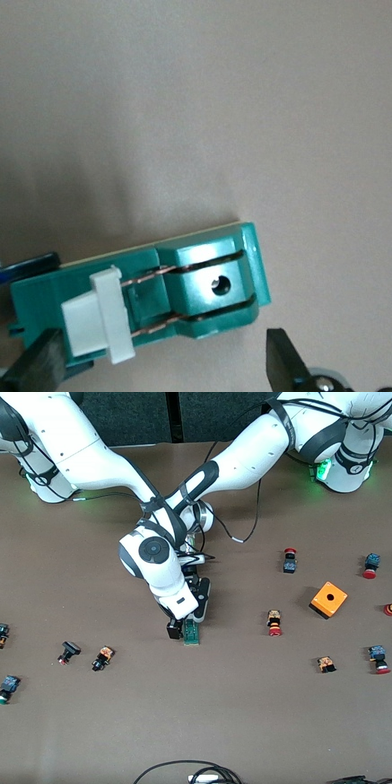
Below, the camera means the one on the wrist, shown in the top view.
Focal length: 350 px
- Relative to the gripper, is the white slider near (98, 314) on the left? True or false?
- True.
